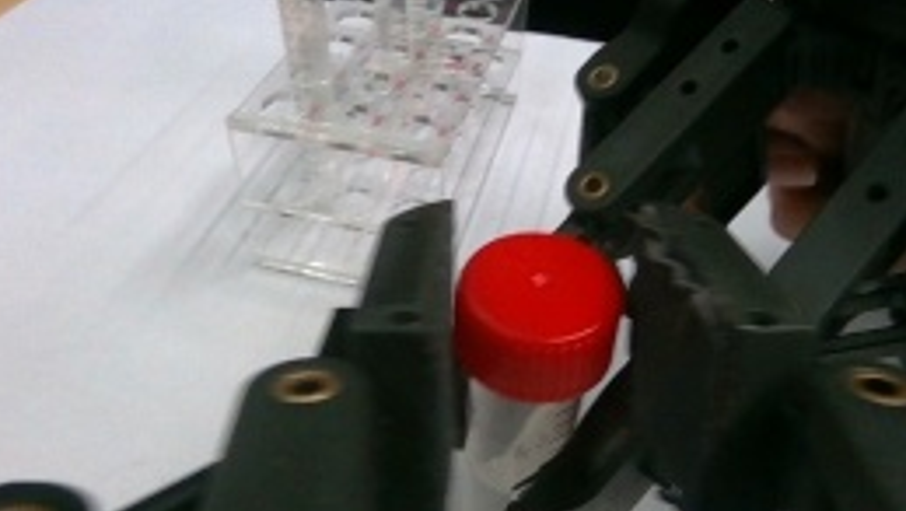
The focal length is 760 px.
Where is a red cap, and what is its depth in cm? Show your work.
Position in the image: (540, 292)
Opposite edges: (540, 236), (540, 400)
Size in the image = 400 - 236 = 164 px
Real size ~ 2.3 cm
Depth = focal length * real size / size in the image = 760 * 2.3 / 164 = 10.7 cm
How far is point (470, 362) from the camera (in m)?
0.101
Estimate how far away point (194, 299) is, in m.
0.298
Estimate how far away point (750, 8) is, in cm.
13.4
